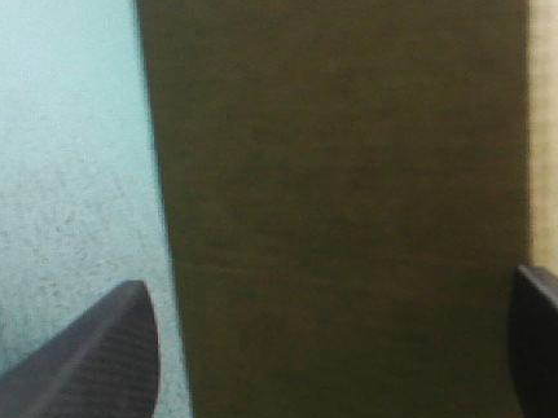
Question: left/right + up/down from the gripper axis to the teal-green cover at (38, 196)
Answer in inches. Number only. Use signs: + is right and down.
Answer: [-7.8, 4.6]

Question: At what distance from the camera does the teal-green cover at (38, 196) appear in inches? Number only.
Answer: 17.7

